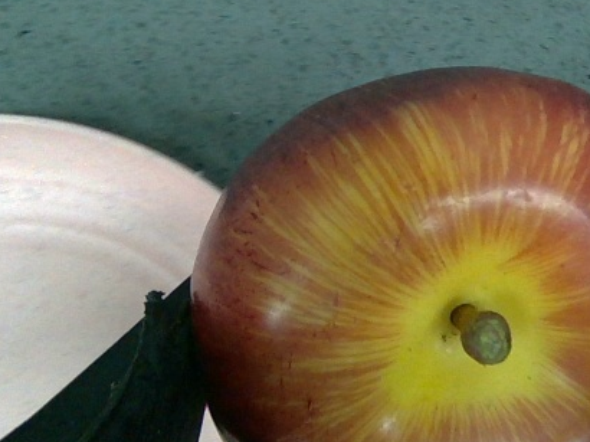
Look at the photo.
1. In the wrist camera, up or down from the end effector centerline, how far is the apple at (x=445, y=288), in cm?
Up 2.0 centimetres.
